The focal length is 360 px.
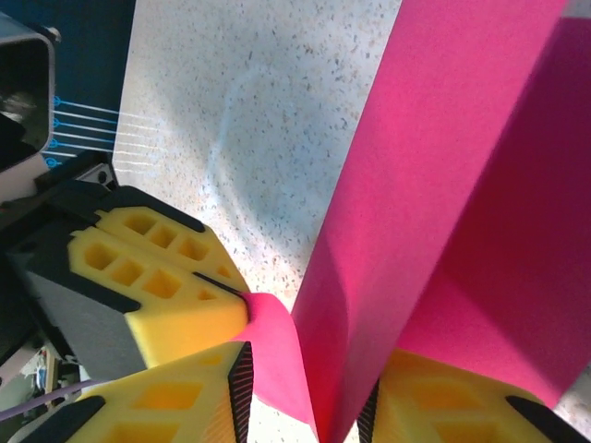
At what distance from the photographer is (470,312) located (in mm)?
108

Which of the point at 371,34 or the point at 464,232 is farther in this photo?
the point at 371,34

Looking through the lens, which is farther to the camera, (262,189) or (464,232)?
(262,189)

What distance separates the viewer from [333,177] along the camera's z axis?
16.2 centimetres

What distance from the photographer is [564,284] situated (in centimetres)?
9.0

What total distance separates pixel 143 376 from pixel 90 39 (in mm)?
630

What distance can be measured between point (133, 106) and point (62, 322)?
452 millimetres

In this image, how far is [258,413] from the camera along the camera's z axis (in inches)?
8.19

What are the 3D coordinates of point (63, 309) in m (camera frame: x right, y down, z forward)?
(-0.075, 0.027, 0.115)

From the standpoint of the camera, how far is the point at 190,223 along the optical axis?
0.481ft

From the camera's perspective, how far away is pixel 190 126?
1.022ft

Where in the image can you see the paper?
(435, 185)

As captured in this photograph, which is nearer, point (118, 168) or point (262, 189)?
point (262, 189)

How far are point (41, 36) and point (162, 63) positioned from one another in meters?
0.310

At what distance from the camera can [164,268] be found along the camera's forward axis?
0.411 ft

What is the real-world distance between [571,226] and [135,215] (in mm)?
141

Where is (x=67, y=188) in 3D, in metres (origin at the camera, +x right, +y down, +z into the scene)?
(-0.090, -0.014, 0.141)

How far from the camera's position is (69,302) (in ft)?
0.366
